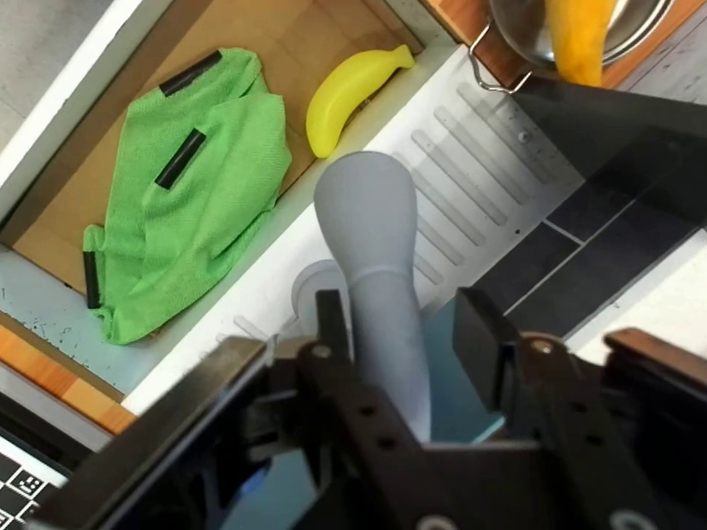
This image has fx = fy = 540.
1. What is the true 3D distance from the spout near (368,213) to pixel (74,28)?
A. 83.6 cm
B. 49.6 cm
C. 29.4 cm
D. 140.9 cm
A
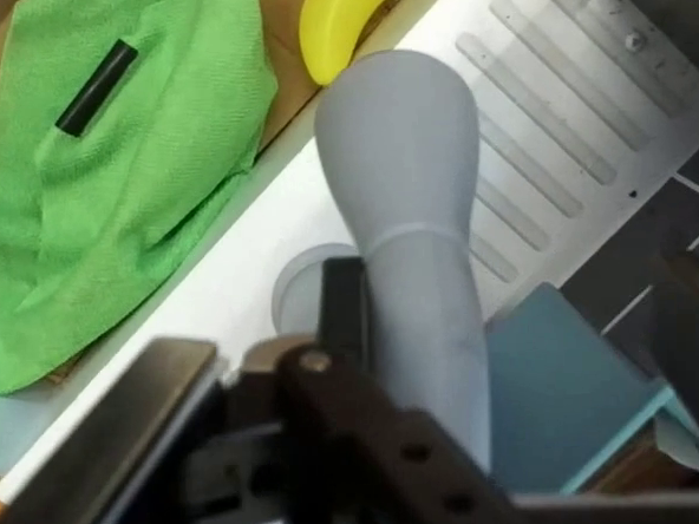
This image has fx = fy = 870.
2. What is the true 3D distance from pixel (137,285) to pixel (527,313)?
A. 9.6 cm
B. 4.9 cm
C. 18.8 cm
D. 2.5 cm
C
